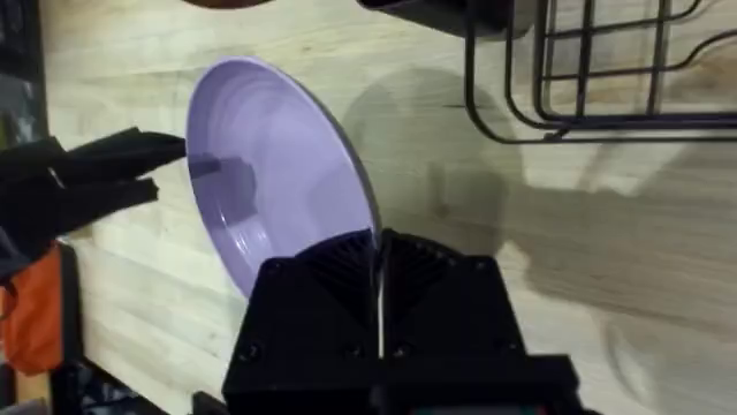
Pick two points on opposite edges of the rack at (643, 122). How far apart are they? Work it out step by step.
Physical size ≈ 7.6 cm
Edge pixels: (601, 24), (601, 142)
Size in the image = 142 - 24 = 118 px
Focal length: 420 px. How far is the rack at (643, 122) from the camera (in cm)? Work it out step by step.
Distance from the camera = focal length × physical size / size in the image = 420 × 7.6 / 118 = 27.1 cm
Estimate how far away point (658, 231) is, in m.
0.268
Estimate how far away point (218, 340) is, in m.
0.546
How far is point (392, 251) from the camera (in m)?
0.179
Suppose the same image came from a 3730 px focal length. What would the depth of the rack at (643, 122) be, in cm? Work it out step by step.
Distance from the camera = focal length × physical size / size in the image = 3730 × 7.6 / 118 = 240.2 cm
